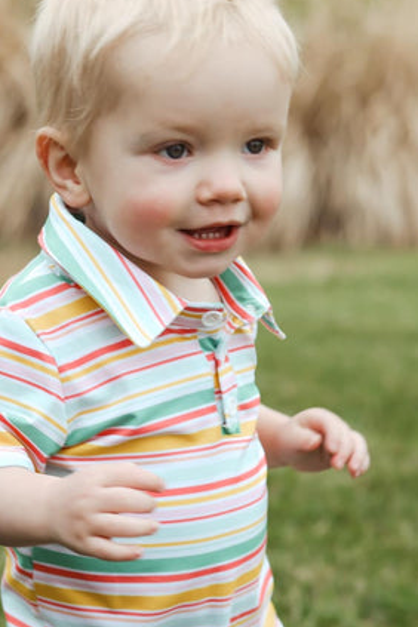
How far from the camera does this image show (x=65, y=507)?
1.48 m

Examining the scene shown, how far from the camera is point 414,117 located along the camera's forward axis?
10.2 meters

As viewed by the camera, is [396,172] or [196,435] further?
[396,172]

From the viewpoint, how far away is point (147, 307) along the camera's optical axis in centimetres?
169

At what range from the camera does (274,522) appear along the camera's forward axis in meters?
3.90

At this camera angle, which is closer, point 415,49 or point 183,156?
point 183,156

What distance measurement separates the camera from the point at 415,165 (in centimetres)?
1012

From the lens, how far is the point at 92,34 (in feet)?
5.37

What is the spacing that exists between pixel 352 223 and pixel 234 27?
8.25 meters

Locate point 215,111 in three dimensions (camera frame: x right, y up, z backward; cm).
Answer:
(1, 25, -165)

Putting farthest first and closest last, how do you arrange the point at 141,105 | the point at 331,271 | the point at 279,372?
1. the point at 331,271
2. the point at 279,372
3. the point at 141,105

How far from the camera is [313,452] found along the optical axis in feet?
6.66

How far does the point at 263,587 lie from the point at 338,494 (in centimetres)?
231

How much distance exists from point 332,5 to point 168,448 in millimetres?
8935

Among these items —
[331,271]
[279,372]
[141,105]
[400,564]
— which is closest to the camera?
[141,105]

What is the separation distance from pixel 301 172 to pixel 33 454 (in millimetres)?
8206

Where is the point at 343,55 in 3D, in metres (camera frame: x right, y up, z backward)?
(1.00, 1.92, -9.95)

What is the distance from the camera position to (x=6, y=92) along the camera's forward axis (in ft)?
31.5

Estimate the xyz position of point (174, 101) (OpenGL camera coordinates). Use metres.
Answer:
(-0.04, 0.26, -1.63)

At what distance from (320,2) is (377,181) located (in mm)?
1463

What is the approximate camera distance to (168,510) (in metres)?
1.68

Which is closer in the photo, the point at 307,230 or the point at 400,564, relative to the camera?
the point at 400,564

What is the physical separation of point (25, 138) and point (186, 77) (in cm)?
802
